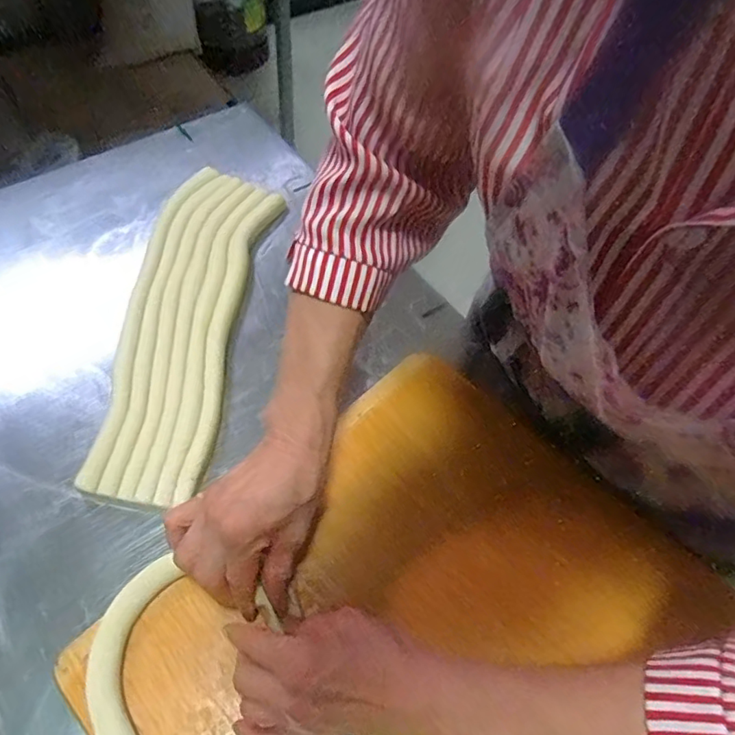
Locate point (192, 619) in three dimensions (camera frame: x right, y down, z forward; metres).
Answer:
(-0.131, 0.188, 0.386)

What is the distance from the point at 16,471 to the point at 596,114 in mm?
476

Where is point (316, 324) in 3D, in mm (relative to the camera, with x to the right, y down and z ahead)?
(-36, -29, 378)

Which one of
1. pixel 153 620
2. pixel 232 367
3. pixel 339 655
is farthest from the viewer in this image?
pixel 232 367

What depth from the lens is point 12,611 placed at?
1.251 feet

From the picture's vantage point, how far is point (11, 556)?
0.40 metres

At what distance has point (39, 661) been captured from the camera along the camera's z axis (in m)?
0.36

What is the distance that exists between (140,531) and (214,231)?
0.33 m

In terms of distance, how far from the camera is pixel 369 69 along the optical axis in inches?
12.81

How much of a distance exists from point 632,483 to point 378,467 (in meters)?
0.20

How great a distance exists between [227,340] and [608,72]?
38.9 centimetres

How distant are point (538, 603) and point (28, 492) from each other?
1.374 ft

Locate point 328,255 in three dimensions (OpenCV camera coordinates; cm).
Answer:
(-2.8, -7.6, 37.4)

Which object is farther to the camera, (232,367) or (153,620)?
(232,367)

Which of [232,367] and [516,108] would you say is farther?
[232,367]

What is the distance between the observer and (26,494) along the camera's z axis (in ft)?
1.41

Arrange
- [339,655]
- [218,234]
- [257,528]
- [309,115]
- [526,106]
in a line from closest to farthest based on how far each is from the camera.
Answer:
[526,106] < [339,655] < [257,528] < [218,234] < [309,115]

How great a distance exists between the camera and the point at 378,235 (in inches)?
14.97

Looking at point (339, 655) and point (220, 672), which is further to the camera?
point (220, 672)

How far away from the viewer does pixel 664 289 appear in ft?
0.77

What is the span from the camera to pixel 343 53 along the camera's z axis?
358 mm

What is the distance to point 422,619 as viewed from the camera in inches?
15.80

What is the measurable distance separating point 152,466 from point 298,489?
152 mm
